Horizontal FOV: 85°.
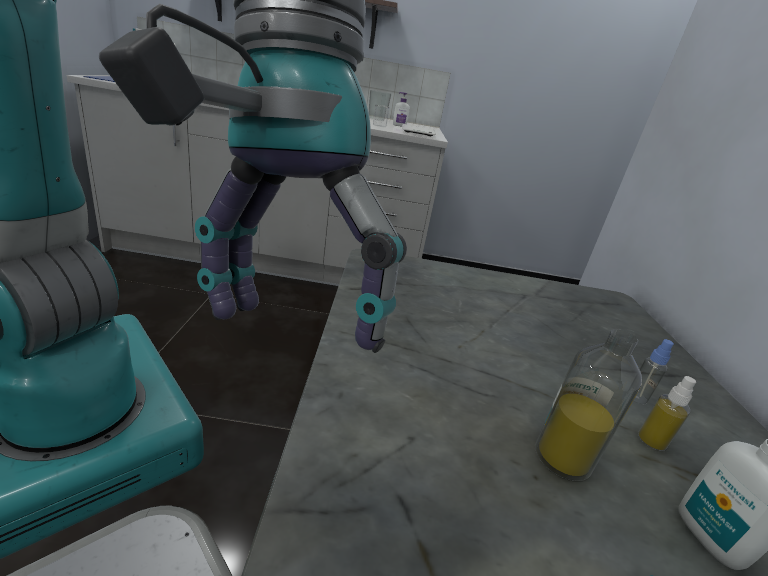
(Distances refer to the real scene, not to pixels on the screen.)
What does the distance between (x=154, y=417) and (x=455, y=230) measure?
2500 millimetres

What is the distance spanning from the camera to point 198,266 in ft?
7.89

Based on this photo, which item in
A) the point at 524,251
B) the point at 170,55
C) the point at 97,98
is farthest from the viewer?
the point at 524,251

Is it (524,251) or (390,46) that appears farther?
(524,251)

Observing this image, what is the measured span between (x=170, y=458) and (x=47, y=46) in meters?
0.42

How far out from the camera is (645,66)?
2.33 m

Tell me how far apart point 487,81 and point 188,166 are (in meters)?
1.72

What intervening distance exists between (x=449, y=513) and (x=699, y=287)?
2.423ft

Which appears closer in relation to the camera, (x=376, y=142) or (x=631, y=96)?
(x=376, y=142)

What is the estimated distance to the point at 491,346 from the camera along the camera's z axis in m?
0.72

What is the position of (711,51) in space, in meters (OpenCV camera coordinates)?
(0.721, -0.520, 0.916)

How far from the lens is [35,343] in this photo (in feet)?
1.24

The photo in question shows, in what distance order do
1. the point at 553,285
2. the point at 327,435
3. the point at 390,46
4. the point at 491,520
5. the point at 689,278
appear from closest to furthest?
the point at 491,520
the point at 327,435
the point at 689,278
the point at 553,285
the point at 390,46

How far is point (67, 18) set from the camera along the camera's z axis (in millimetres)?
2064

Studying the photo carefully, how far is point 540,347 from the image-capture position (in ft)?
2.45

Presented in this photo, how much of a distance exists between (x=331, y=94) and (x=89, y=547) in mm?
1027

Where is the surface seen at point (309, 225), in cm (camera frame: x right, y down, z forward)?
(-40.1, -33.6, 224.0)

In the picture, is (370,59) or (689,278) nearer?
(689,278)

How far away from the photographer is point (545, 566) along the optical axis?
39.6 cm

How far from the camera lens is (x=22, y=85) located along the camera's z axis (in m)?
0.31

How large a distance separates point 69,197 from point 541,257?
2.85 meters

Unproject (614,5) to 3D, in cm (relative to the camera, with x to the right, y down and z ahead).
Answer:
(122.4, -150.0, 221.0)

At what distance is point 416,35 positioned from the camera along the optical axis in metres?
2.32
